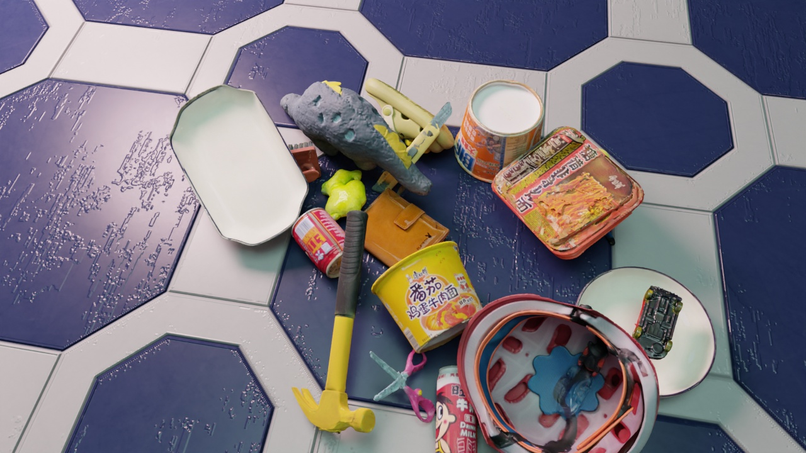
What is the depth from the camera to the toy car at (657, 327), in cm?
78.3
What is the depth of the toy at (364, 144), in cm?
93.8
